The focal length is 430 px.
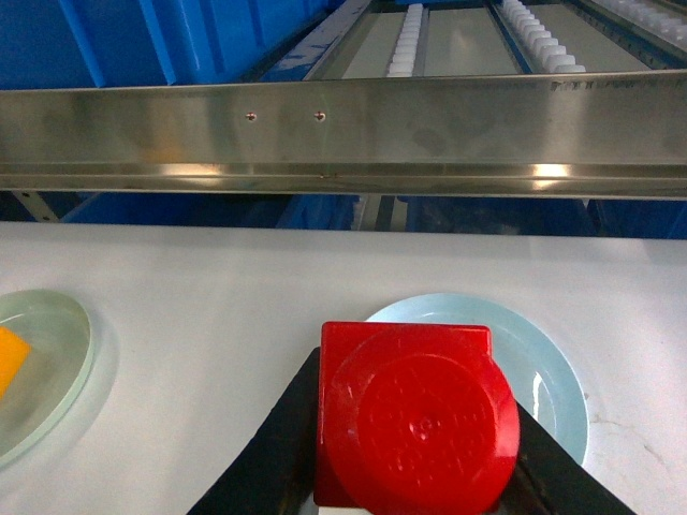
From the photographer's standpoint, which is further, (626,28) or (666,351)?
(626,28)

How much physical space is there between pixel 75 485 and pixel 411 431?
35.3 centimetres

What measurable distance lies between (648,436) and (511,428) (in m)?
0.313

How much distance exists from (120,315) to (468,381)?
423 mm

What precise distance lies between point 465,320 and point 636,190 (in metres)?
0.169

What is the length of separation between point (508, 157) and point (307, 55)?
200 mm

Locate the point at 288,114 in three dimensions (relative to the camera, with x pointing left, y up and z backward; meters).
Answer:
(0.049, 0.118, -0.335)

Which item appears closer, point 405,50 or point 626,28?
point 405,50

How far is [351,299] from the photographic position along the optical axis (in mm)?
402

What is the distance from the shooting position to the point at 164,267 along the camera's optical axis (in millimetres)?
451

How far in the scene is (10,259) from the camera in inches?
19.08

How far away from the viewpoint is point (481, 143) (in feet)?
1.061

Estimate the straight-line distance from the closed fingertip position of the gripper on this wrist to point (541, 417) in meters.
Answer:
0.260

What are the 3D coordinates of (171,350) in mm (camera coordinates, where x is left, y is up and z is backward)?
(161, -77, -382)

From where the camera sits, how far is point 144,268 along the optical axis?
453 mm

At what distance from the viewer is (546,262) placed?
41.1 centimetres

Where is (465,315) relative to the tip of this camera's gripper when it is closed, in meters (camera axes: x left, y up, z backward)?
(-0.089, -0.021, -0.266)

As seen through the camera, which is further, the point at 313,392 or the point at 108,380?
the point at 108,380

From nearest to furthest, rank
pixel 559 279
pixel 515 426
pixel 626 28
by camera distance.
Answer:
1. pixel 515 426
2. pixel 559 279
3. pixel 626 28

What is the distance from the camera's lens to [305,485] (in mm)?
76

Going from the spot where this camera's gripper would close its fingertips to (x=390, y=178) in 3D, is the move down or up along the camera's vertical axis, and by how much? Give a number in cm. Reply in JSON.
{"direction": "up", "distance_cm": 9.7}

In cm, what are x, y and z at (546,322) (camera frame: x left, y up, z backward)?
(-16.8, -5.0, -36.7)

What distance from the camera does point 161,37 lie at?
318 millimetres

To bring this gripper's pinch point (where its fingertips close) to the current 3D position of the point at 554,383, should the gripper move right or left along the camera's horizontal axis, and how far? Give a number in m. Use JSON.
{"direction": "right", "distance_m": 0.144}

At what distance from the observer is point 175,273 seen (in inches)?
17.52

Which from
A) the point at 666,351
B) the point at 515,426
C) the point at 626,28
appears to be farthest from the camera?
the point at 626,28

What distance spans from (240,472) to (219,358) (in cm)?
32.8
